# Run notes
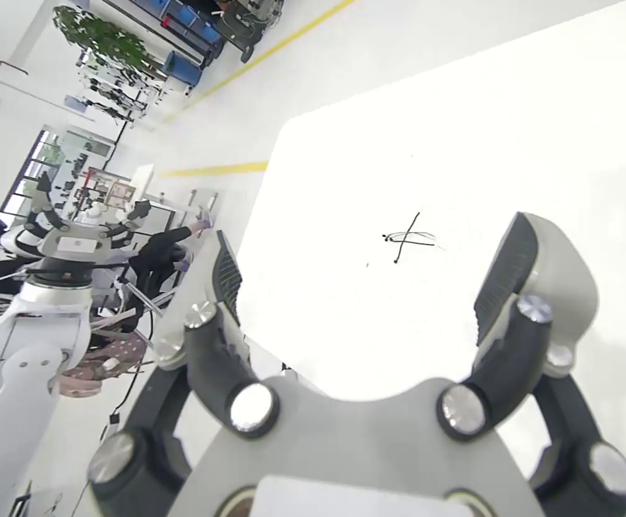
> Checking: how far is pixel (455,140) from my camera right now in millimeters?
385
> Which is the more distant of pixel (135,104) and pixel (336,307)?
pixel (135,104)
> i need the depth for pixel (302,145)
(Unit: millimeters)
716
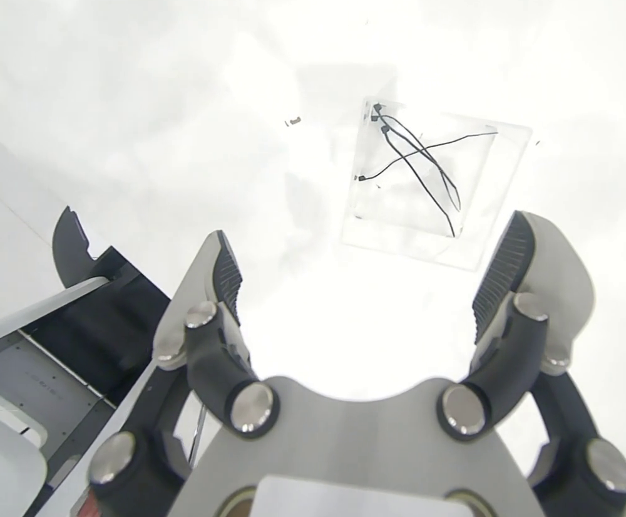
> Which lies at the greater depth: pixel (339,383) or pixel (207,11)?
pixel (339,383)
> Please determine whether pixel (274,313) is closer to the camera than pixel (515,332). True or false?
False
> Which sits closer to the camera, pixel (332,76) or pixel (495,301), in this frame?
pixel (495,301)
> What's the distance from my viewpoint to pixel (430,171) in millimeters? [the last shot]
184
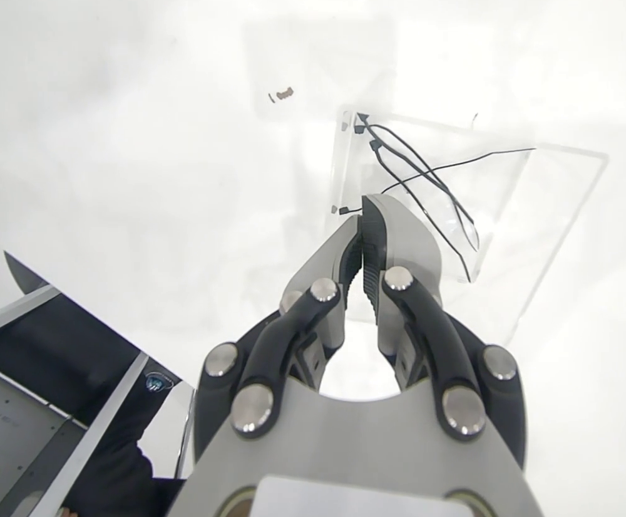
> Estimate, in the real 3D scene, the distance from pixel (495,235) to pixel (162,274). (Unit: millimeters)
210
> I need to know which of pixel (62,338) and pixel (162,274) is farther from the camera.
pixel (62,338)
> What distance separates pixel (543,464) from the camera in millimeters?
241
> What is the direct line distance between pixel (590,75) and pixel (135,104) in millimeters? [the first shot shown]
7187
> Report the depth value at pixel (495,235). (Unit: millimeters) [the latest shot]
141
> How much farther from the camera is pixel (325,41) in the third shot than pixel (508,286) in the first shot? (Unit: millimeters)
29
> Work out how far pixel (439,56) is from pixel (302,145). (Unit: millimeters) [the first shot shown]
1209
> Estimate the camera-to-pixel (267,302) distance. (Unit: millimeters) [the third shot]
205
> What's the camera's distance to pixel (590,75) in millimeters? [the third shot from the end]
257
